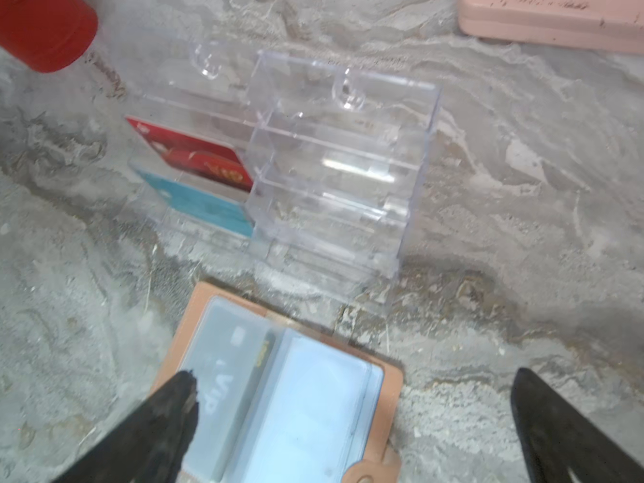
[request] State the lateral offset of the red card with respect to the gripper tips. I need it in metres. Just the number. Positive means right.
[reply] -0.113
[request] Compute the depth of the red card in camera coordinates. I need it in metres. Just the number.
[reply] 0.221
